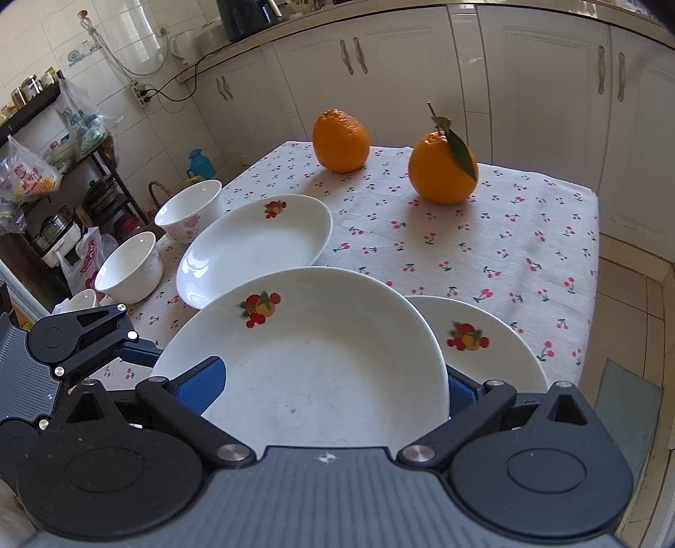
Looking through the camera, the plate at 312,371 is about 16.3 cm away.
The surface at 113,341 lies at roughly 17.6 cm from the camera.
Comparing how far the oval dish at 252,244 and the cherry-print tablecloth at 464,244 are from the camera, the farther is the oval dish.
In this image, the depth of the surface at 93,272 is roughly 108.4 cm.
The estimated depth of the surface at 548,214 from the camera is 27.8 cm.
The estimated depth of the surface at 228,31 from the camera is 102.8 cm.
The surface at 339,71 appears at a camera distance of 95.3 cm.
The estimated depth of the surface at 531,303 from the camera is 22.2 cm.
